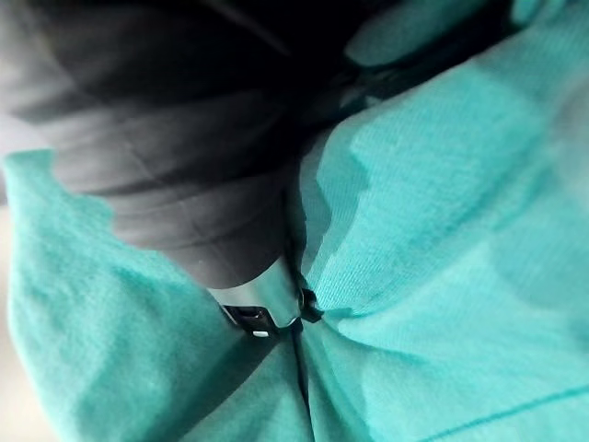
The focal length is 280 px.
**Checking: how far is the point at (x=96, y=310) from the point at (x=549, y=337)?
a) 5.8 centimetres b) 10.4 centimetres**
b)

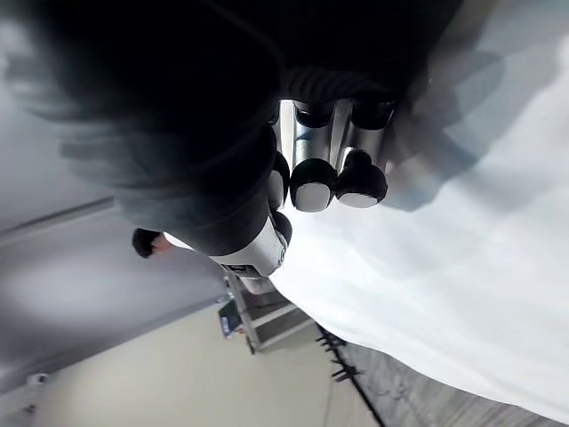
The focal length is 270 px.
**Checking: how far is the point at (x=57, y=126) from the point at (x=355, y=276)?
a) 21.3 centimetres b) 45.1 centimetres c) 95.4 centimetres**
a)

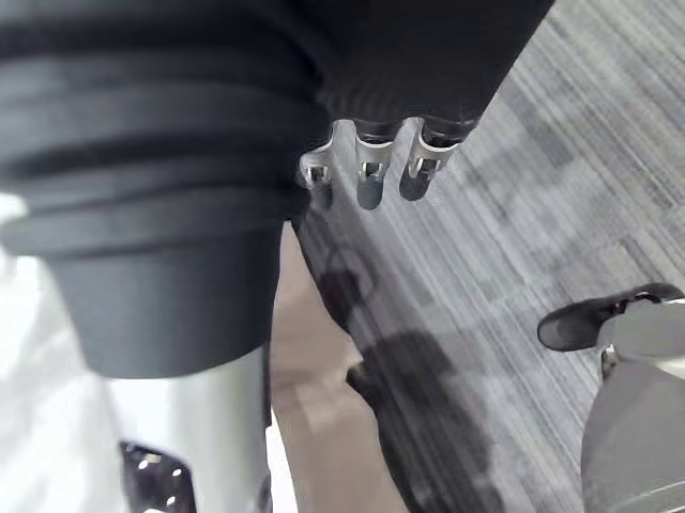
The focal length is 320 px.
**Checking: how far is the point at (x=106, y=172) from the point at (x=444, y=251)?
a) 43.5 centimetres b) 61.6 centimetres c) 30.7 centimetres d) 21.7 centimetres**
b)

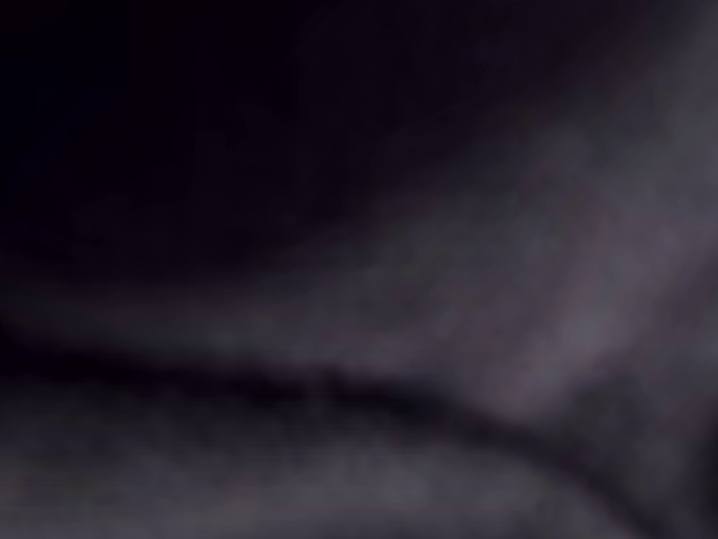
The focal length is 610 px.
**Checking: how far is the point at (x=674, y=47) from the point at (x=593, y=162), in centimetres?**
1.4 centimetres

